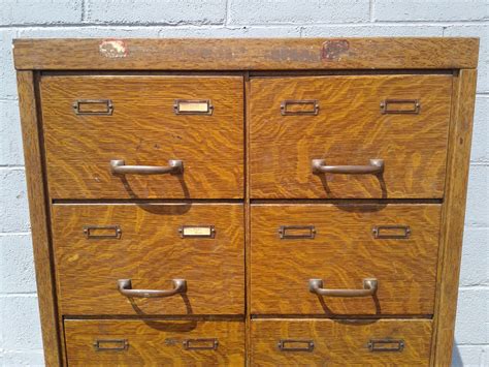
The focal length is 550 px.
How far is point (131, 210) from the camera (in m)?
0.972
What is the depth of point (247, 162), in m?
0.960
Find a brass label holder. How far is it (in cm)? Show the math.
Position in the image: (400, 106)
Endpoints: (381, 106), (420, 106)
Apparent size = 420 - 381 = 39 px
True size ≈ 6.6 cm
Depth = focal length × true size / apparent size = 550 × 6.6 / 39 = 93.1 cm
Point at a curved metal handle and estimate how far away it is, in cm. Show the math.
Position in the image: (145, 169)
Endpoints: (110, 167), (183, 169)
Apparent size = √((183 - 110)² + (169 - 167)²) = 73 px
True size ≈ 12.3 cm
Depth = focal length × true size / apparent size = 550 × 12.3 / 73 = 92.7 cm
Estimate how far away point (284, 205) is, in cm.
97.2
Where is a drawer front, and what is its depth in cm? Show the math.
Position in the image: (143, 135)
Endpoints: (44, 133), (242, 140)
Apparent size = √((242 - 44)² + (140 - 133)²) = 198 px
True size ≈ 33.9 cm
Depth = focal length × true size / apparent size = 550 × 33.9 / 198 = 94.2 cm
